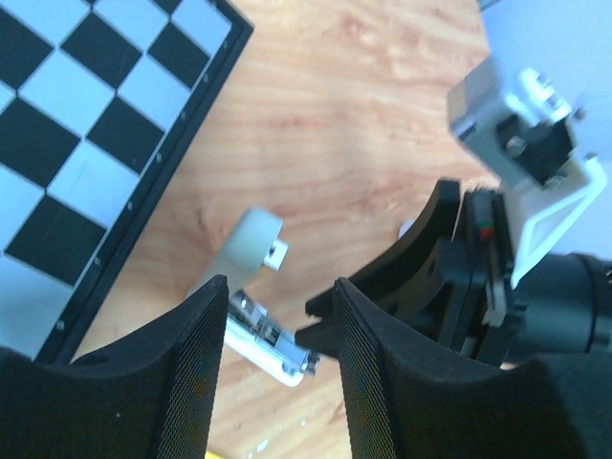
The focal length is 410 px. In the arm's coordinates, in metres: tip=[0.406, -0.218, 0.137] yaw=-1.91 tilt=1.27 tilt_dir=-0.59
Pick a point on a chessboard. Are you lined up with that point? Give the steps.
Chessboard: at (41, 98)
Where the gripper would land if it went straight down: (162, 311)
Error right in the image ≈ -0.079 m
Error up in the image ≈ 0.100 m
Image right, in the arm's axes = (cos(yaw), sin(yaw)) = (cos(-1.91), sin(-1.91)) = (-0.333, -0.943)
Image up, in the arm's axes = (-sin(yaw), cos(yaw)) = (0.943, -0.333)
Move = error right × image right + error up × image up = -0.079 × (-0.333, -0.943) + 0.100 × (0.943, -0.333) = (0.121, 0.041) m
Target = tip + move = (0.406, -0.218) + (0.121, 0.041) = (0.527, -0.177) m
Distance to move = √(0.121² + 0.041²) = 0.128 m
Lined up (within 0.02 m)? 0.128 ≥ 0.02, so no
